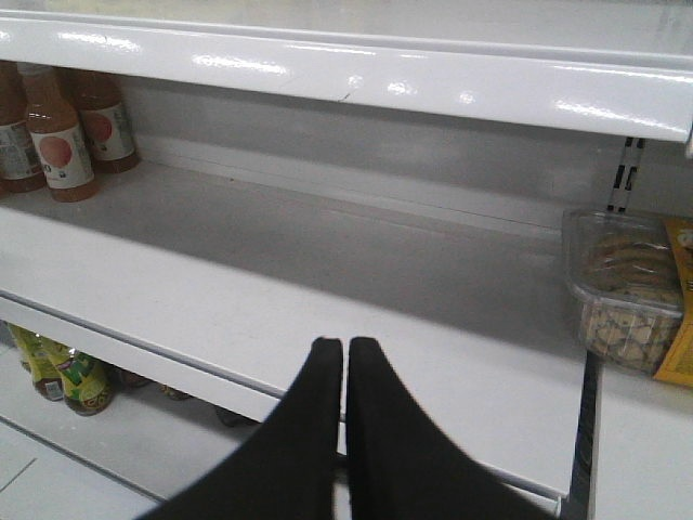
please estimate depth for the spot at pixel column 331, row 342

~11.2 centimeters

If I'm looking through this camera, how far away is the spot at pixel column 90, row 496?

~73.5 centimeters

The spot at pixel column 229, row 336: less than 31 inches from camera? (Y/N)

Y

